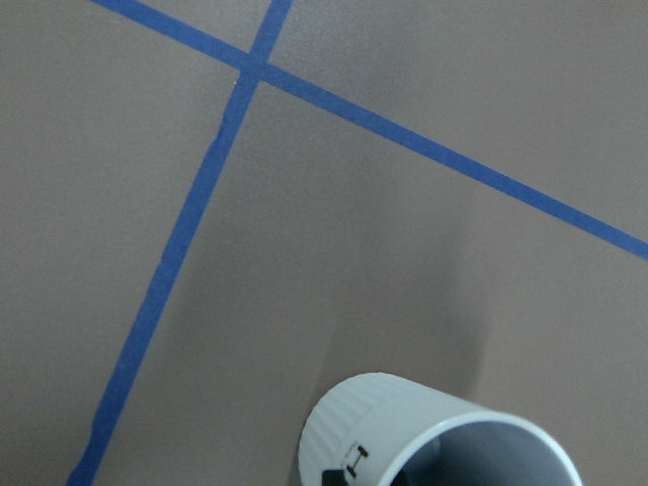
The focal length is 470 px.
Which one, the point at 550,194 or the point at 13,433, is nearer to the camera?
the point at 13,433

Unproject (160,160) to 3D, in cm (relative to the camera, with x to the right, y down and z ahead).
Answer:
(-7.9, -3.9, 22.3)

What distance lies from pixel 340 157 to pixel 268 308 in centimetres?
8.7

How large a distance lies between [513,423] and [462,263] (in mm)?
95

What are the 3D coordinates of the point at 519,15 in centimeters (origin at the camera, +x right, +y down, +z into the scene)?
(11.8, -13.7, 28.2)

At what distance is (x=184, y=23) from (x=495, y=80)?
0.175 m

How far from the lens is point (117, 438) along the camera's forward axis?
0.209 m

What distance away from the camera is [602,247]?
0.935 feet

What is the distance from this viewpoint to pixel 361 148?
9.84 inches

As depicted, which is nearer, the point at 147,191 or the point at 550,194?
the point at 147,191

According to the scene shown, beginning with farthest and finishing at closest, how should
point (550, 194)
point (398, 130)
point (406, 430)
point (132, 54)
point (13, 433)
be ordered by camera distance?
1. point (550, 194)
2. point (398, 130)
3. point (132, 54)
4. point (13, 433)
5. point (406, 430)

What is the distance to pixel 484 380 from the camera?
0.846 feet

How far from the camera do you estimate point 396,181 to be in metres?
0.254

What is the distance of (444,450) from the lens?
0.239 metres

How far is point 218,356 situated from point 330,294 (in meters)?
0.063

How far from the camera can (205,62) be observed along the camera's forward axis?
23.2 centimetres

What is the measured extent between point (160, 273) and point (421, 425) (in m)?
0.134

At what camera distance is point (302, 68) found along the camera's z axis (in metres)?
0.245

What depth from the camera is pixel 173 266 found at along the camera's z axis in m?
0.221

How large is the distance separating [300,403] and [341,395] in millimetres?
25

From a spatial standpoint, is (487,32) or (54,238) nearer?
(54,238)

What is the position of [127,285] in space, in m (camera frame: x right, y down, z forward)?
(-0.091, 0.020, 0.215)

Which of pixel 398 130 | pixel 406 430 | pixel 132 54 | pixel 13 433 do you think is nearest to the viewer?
pixel 406 430
